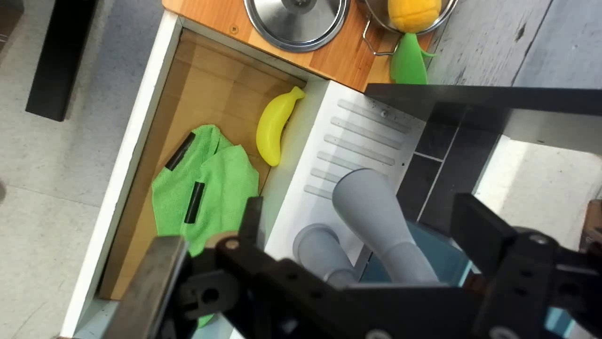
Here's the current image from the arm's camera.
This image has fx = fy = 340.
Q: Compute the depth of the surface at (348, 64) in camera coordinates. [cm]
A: 33.3 centimetres
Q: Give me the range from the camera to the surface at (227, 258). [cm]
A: 10.7 centimetres
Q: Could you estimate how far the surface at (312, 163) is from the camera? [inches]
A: 13.7 inches
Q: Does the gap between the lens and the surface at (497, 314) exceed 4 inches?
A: no
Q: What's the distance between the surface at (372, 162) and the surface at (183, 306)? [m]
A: 0.287 metres
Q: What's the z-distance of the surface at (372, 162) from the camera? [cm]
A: 36.3 centimetres
